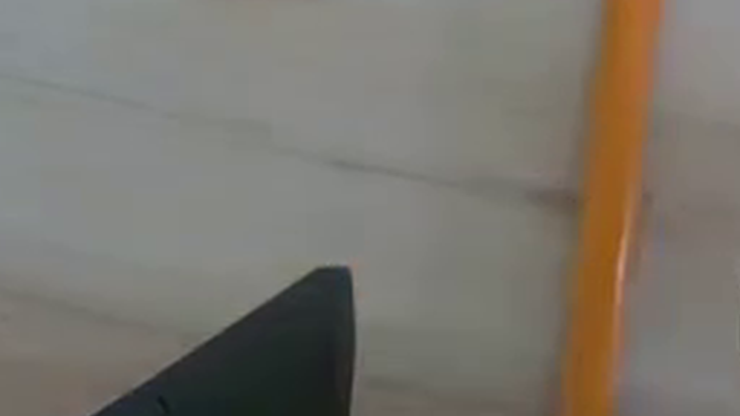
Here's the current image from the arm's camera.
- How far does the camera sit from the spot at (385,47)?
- 13.0 centimetres
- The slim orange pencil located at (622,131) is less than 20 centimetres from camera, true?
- yes
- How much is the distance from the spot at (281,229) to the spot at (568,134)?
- 4.3 centimetres
